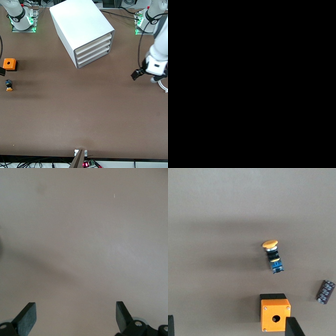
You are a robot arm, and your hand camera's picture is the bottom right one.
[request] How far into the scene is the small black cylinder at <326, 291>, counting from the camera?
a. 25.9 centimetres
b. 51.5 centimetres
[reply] b.
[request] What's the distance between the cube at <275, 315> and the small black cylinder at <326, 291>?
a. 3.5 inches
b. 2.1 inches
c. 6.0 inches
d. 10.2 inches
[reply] c.
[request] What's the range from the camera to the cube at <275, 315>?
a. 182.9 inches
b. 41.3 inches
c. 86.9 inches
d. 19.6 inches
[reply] d.
